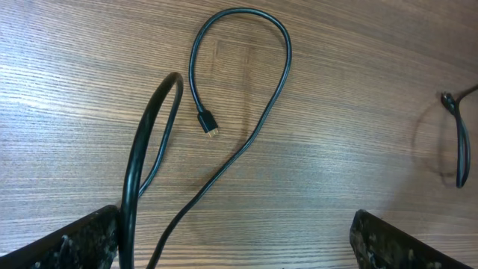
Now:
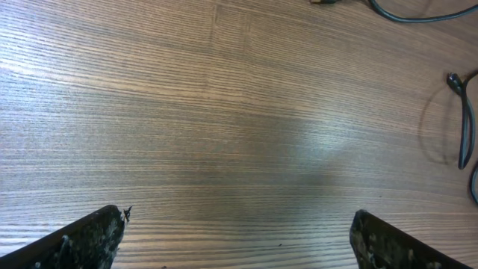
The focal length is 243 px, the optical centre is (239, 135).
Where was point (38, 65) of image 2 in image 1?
[53, 99]
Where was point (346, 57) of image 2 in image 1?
[341, 83]
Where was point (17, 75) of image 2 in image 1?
[34, 110]
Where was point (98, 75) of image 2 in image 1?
[107, 107]
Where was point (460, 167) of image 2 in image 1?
[458, 186]
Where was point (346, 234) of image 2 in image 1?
[349, 257]
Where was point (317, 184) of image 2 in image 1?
[317, 207]
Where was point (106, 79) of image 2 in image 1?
[114, 111]
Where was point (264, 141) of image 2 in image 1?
[264, 166]
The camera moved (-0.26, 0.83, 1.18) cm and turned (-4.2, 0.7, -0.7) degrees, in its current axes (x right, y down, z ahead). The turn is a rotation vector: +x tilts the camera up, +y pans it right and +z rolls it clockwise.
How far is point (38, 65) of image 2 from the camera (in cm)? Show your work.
Match in image 1: (53, 99)
Lens distortion: small
Without the rotation = (53, 99) rotated by (4.2, -0.7, 0.7) degrees = (46, 78)
Parallax in y = 78 - 65 = 13 px
Pixels from centre = 78 - 135 = -57 px
Depth = (focal length * move down - pixels from centre * move ahead) / parallax = (243 * 0.83 - (-57) * 1.18) / 13 = (201.69 - (-67.26)) / 13 = 268.95 / 13 = 20.7 cm
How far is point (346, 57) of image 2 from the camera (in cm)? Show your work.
Match in image 1: (341, 83)
Lens distortion: small
Without the rotation = (341, 83) rotated by (4.2, -0.7, 0.7) degrees = (340, 66)
Parallax in y = 66 - 57 = 9 px, too small to triangulate
Depth by eye ~ 29.6 cm
